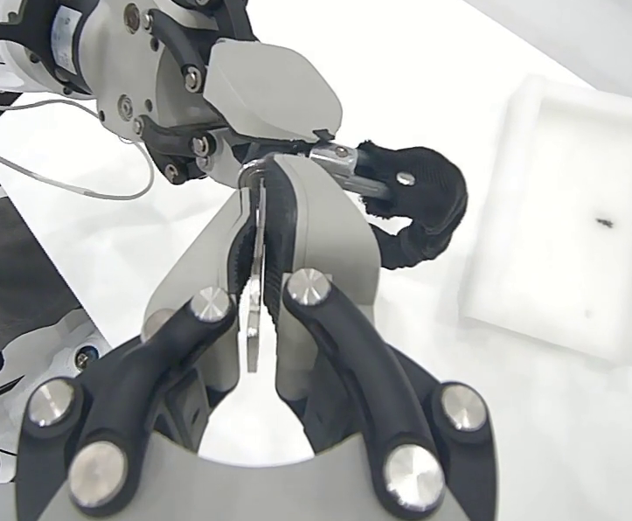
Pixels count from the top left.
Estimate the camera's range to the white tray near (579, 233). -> Around 44.5cm.
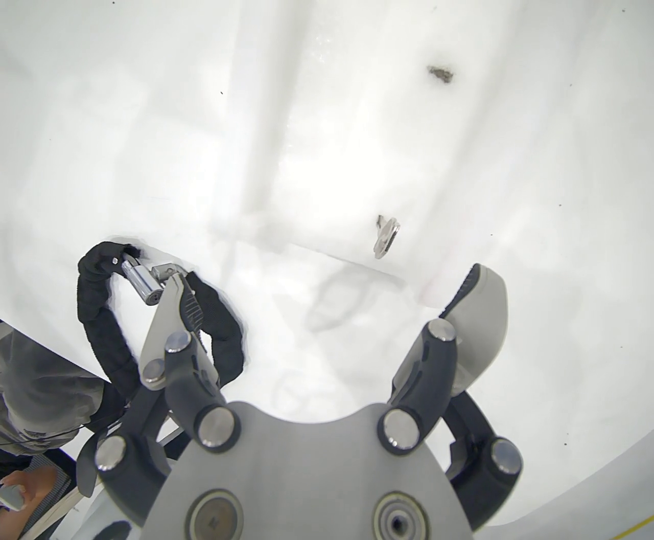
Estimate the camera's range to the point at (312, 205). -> Around 19.5cm.
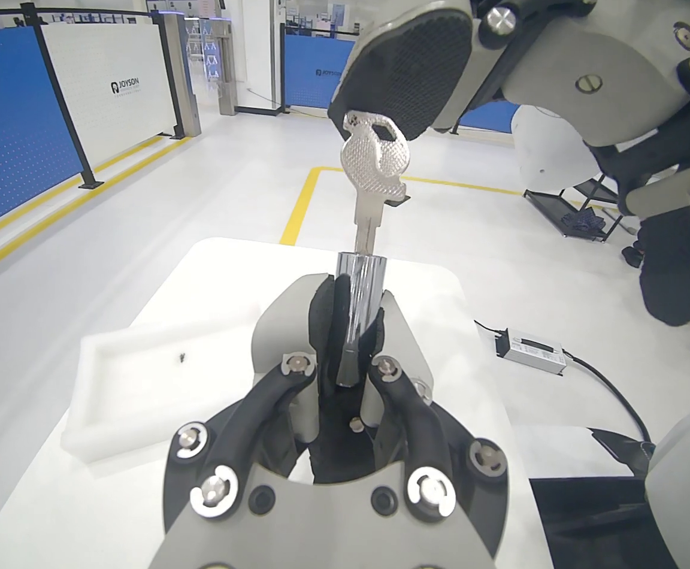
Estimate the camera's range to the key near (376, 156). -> Around 10.2cm.
